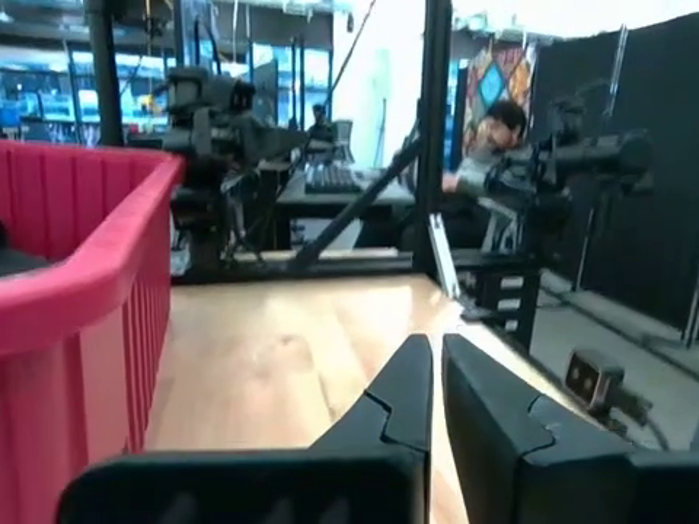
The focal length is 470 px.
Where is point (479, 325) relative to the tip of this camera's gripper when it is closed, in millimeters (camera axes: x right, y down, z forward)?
(156, 65, 512)

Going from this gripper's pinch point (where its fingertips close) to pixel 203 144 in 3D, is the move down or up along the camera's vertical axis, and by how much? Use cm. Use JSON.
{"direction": "up", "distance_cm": 16.1}

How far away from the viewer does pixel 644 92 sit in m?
2.694

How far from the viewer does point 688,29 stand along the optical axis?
7.968ft

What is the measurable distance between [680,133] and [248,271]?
276.1cm

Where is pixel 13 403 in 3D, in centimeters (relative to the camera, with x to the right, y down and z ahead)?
(-9.3, 4.0, 13.8)

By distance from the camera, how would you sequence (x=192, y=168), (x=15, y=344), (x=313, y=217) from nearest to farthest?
1. (x=15, y=344)
2. (x=192, y=168)
3. (x=313, y=217)

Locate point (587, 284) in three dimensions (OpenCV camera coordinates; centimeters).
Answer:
(168.8, 16.0, 319.4)

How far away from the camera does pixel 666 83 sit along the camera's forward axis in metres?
2.559

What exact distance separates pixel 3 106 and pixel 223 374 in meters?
5.778

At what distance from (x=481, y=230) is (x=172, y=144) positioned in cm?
210.3

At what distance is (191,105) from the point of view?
647 millimetres

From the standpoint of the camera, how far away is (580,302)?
122.06 inches

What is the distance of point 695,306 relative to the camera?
2427 millimetres

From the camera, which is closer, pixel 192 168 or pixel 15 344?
pixel 15 344

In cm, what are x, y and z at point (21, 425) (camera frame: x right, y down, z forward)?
(-9.3, 4.7, 14.1)

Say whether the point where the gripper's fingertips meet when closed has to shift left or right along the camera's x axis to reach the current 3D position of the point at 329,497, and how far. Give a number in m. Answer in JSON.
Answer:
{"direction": "left", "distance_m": 0.021}

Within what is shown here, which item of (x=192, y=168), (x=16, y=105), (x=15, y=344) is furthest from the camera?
(x=16, y=105)

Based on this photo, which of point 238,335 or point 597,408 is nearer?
point 597,408

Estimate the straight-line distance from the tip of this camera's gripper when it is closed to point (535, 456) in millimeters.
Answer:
53

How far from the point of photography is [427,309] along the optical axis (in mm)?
668

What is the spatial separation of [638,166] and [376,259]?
1.511 feet

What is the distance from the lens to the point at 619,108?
286.8 cm

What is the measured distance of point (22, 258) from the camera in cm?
52.8

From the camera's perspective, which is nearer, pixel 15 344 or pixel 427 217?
pixel 15 344

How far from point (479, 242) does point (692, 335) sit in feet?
4.307

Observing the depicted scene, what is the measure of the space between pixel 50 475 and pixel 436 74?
2.393 ft
